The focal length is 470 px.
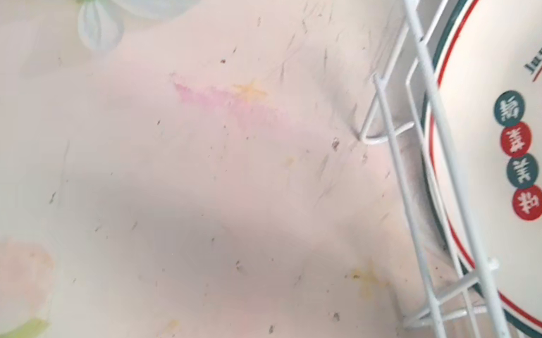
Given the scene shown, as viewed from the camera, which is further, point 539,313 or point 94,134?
point 94,134

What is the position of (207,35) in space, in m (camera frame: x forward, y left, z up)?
(0.336, 0.045, 0.085)

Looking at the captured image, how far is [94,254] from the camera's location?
25.6 centimetres

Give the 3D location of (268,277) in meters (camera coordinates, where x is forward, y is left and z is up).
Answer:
(0.267, 0.002, -0.059)

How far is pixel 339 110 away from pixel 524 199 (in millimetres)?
127

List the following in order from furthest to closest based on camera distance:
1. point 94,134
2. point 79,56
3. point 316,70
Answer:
point 316,70 → point 79,56 → point 94,134

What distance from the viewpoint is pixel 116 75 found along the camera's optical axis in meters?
0.309

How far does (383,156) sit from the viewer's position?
1.042 feet

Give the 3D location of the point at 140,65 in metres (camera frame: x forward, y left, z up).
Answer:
(0.315, 0.086, 0.062)

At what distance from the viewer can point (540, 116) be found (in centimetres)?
24.8

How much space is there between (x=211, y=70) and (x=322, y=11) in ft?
0.339

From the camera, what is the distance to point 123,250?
0.260 meters

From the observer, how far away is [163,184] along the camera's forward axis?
28.1cm

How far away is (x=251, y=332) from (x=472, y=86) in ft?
0.584

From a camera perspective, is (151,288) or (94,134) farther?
(94,134)

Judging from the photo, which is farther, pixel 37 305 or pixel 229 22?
pixel 229 22

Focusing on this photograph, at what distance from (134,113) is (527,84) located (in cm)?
22.5

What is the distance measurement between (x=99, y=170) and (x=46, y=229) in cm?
4.2

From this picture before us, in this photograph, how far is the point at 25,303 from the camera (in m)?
0.239

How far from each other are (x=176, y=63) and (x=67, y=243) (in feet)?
0.428

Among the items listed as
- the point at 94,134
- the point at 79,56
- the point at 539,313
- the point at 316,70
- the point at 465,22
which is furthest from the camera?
the point at 316,70

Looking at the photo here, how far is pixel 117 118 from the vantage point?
0.295m

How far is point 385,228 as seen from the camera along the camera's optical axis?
0.294 m
